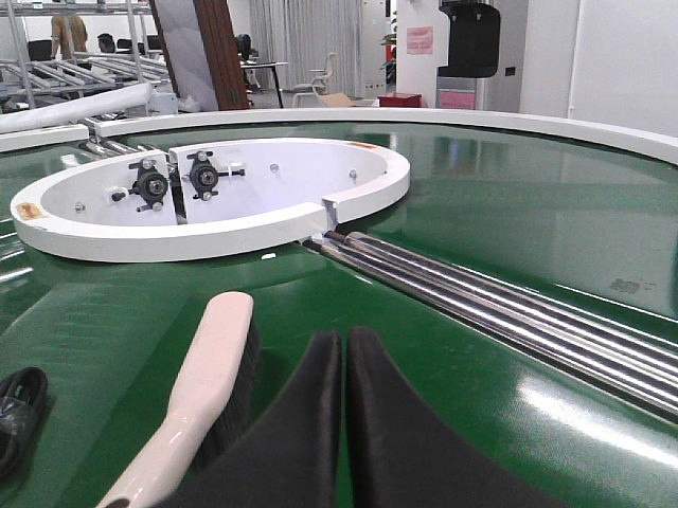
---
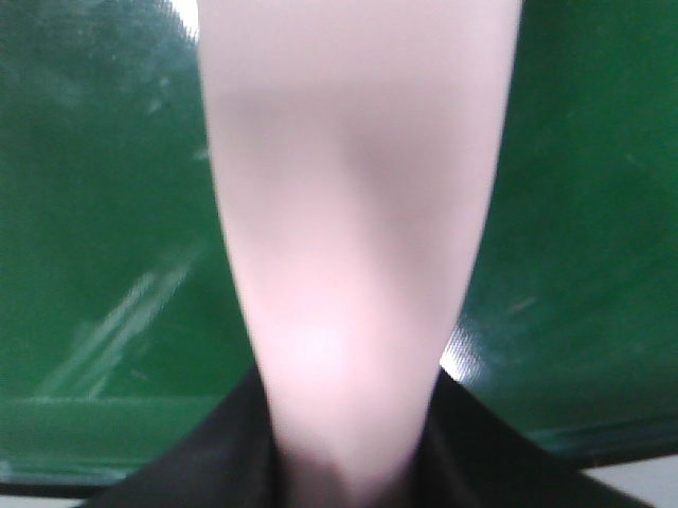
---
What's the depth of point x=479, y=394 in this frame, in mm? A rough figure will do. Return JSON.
{"result_mm": 163}
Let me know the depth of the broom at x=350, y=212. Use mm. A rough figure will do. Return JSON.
{"result_mm": 73}
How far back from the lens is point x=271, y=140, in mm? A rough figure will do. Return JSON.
{"result_mm": 72}
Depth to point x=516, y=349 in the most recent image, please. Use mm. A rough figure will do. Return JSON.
{"result_mm": 158}
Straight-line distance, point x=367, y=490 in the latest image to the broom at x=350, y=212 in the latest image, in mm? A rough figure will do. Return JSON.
{"result_mm": 42}
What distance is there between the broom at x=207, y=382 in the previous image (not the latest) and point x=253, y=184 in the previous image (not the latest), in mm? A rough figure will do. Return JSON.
{"result_mm": 940}
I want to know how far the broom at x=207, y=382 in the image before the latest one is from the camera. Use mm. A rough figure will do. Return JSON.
{"result_mm": 266}
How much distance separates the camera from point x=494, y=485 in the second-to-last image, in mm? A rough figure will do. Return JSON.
{"result_mm": 61}
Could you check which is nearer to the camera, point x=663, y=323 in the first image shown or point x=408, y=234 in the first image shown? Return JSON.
{"result": "point x=663, y=323 in the first image shown"}
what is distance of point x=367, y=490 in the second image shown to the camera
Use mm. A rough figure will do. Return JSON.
{"result_mm": 80}
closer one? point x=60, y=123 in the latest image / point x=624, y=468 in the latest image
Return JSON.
{"result": "point x=60, y=123 in the latest image"}
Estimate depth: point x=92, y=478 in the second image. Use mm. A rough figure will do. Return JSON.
{"result_mm": 180}
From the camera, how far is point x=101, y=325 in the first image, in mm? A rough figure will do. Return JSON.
{"result_mm": 503}
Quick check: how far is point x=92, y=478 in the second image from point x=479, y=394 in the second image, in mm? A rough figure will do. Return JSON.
{"result_mm": 133}
